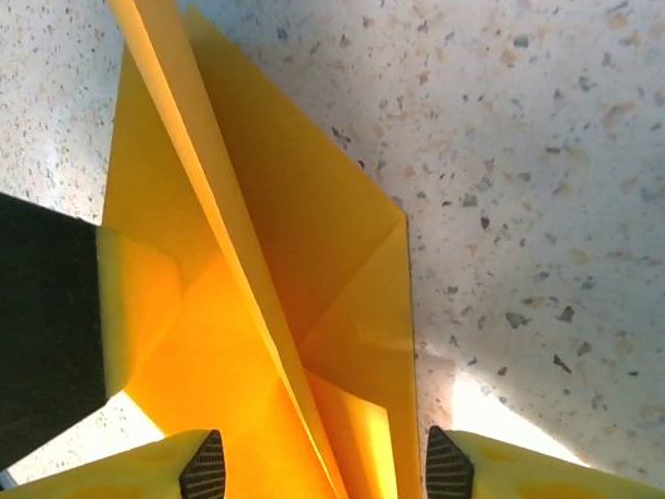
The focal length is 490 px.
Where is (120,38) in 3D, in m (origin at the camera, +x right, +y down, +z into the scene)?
(-0.077, -0.077, 0.178)

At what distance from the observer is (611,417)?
3.67 inches

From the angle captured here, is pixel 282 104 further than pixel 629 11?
Yes

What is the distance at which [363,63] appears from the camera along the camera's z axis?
0.12 m

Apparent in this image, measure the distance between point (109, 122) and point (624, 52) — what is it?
0.561 ft

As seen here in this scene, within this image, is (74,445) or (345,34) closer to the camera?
(345,34)

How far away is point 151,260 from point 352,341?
0.05 metres

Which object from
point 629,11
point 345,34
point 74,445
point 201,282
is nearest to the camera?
point 629,11

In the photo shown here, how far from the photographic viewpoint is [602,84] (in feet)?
0.29

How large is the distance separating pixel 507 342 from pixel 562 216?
0.03 metres

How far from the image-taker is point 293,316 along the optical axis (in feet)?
0.45

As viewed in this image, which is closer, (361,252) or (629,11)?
(629,11)

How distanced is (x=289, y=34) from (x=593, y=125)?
0.08m

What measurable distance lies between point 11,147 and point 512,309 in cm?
25.6

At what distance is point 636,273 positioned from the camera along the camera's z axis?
89 mm

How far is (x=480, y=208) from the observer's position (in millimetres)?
105

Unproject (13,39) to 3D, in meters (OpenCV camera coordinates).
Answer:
(-0.152, -0.100, 0.232)

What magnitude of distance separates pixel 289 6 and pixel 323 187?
0.158 ft

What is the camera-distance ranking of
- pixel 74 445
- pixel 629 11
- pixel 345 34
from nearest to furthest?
pixel 629 11 < pixel 345 34 < pixel 74 445

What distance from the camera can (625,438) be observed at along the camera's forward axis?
0.302ft

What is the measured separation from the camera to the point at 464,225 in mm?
107

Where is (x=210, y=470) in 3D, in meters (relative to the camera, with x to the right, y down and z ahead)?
(-0.021, 0.039, 0.083)

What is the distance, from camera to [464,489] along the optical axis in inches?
2.81
